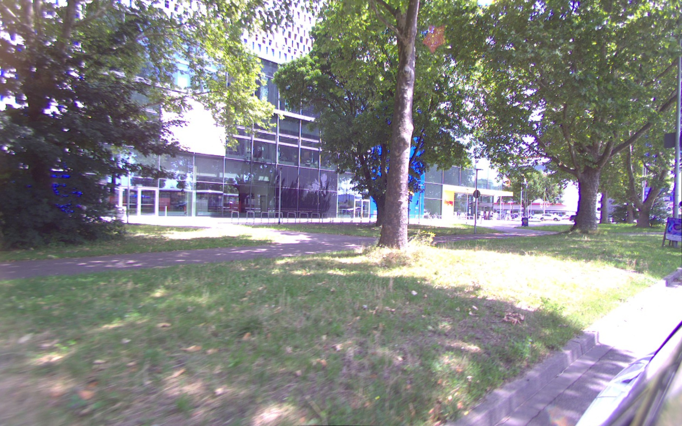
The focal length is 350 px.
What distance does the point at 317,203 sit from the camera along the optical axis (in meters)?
38.2

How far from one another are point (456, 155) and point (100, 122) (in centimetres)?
2698

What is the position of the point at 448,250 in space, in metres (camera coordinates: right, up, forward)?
(3.17, -1.14, 10.02)

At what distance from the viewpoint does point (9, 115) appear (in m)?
12.4

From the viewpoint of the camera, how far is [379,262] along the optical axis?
7.90 m

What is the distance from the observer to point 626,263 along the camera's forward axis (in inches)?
338

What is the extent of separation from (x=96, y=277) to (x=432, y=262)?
21.4 feet

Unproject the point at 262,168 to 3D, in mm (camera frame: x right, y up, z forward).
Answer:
(-8606, 4591, 41085)

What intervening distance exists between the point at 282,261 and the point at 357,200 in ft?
112

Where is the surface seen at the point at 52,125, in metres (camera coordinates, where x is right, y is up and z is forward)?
(-10.16, 2.87, 12.62)

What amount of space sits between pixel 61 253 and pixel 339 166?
73.4 feet

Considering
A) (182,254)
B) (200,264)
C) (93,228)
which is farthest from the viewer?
(93,228)

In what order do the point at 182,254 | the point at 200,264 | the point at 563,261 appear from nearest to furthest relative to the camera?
the point at 200,264, the point at 563,261, the point at 182,254

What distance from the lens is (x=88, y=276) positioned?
20.9 feet

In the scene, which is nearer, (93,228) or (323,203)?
(93,228)

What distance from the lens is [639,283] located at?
675 centimetres

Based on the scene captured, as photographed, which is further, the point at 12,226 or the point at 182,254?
the point at 12,226

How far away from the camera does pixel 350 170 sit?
29.3 m

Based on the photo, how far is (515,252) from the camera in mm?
10666

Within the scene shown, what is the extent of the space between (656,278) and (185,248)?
13.1 meters

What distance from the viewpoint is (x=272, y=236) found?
55.2ft

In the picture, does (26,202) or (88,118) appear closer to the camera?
(26,202)

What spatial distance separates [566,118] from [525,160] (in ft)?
53.0
